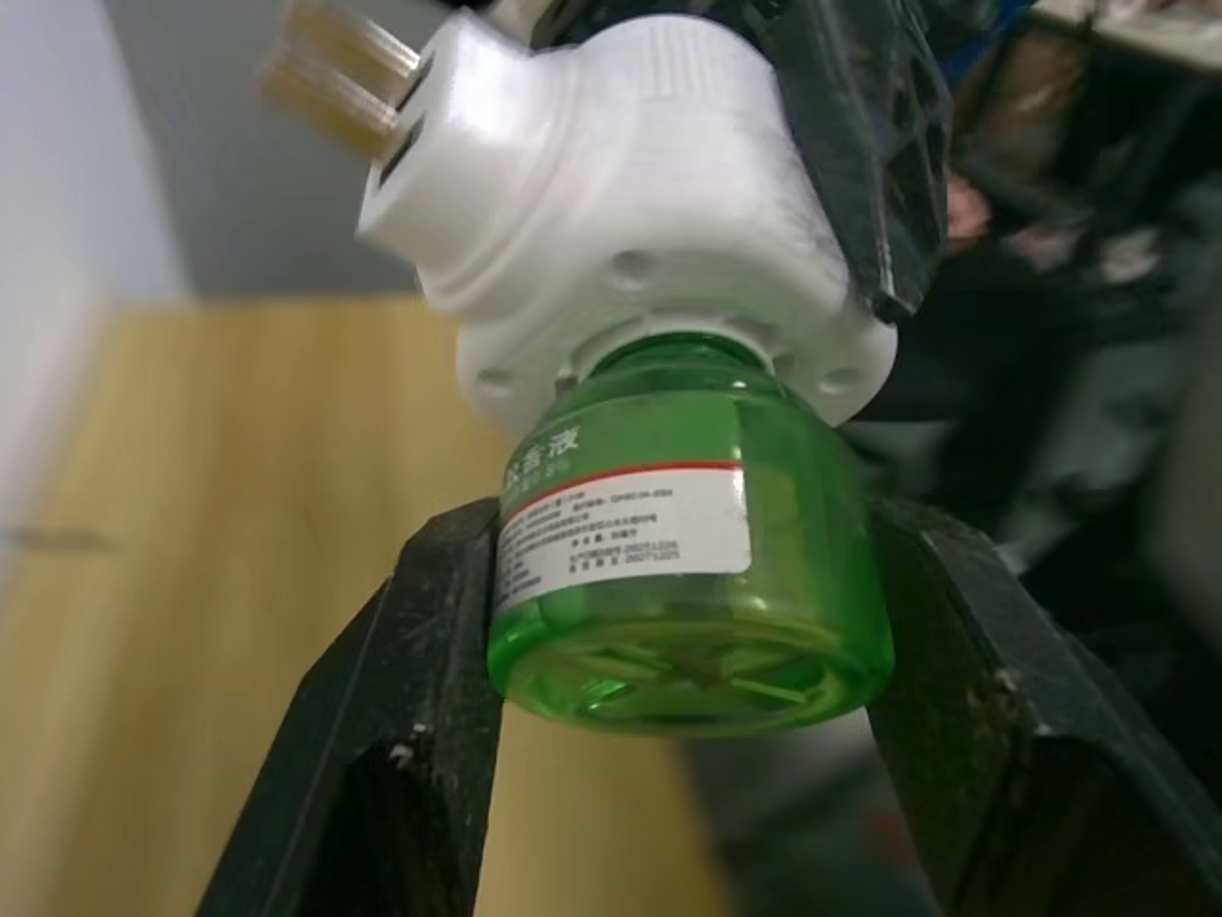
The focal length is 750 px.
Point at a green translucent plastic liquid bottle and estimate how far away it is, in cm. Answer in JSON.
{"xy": [690, 591], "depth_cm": 6.3}
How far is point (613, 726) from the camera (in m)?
0.086
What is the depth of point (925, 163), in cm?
8.6
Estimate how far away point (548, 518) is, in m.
0.072
